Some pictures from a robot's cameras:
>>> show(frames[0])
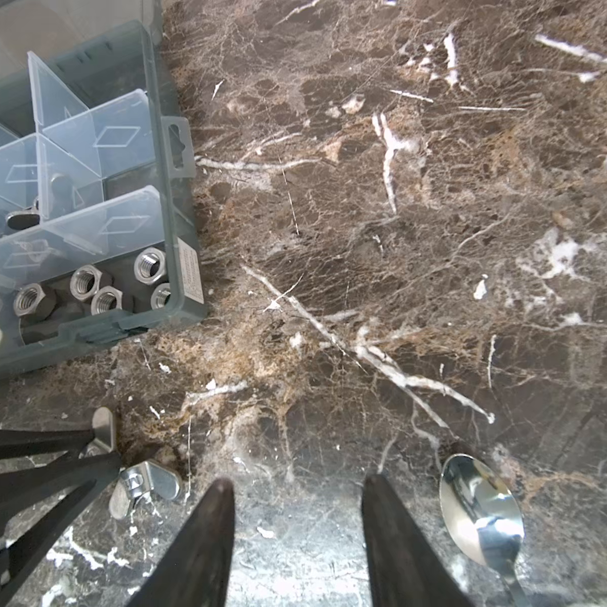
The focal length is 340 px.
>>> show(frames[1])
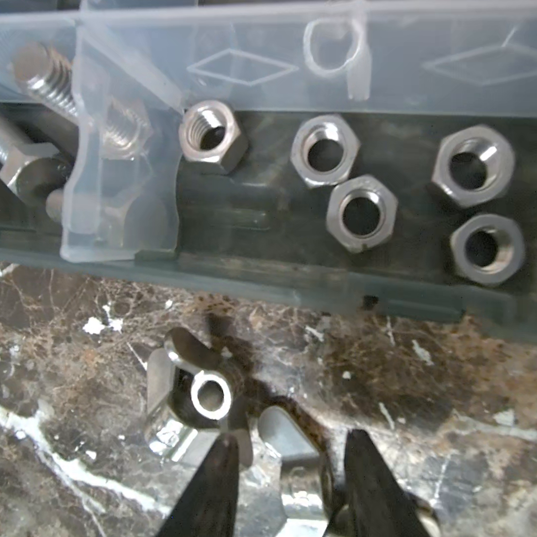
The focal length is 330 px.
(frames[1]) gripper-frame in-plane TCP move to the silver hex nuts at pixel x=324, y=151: 0.5 inches to the right; 2.5 inches up.
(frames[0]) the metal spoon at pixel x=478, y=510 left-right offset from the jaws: 3.4 inches to the right.
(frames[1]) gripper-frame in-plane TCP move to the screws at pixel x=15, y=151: 4.4 inches to the left; 2.5 inches up.
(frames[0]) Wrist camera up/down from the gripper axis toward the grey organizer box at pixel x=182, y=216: Up.
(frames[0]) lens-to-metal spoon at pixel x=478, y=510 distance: 6.4 inches.
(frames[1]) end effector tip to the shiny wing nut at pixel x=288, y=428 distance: 1.5 inches.
